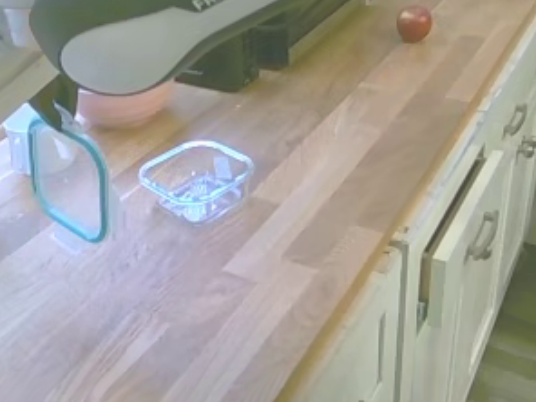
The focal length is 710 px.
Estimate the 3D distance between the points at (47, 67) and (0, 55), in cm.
6.6
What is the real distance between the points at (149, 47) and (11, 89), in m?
0.218
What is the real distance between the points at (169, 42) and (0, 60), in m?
0.198
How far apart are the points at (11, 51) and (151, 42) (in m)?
0.192
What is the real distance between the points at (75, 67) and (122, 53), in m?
0.034
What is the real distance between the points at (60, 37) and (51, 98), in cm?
25.8
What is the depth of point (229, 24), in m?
0.419
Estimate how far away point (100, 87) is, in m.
0.451
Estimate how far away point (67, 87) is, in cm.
68.1
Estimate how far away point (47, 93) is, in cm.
65.7
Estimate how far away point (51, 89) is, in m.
0.659
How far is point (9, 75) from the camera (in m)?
0.583
